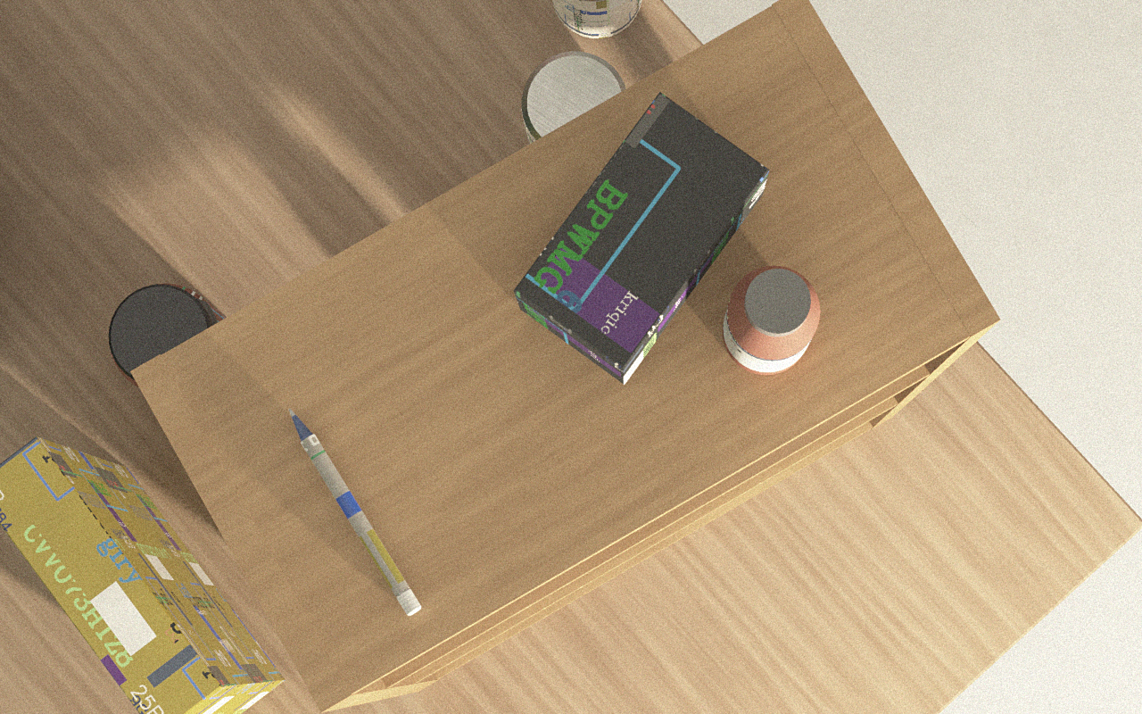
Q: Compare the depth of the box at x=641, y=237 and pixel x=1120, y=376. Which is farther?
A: pixel x=1120, y=376
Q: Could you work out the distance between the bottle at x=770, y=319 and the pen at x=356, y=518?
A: about 0.25 meters
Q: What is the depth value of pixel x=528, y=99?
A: about 1.83 meters
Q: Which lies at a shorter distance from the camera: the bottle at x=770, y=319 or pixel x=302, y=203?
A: the bottle at x=770, y=319
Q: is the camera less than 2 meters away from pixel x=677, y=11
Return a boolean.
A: false
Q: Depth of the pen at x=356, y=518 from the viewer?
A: about 1.32 meters
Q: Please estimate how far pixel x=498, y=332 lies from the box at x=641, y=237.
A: about 0.11 meters
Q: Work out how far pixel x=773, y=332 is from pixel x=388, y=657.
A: about 0.27 meters
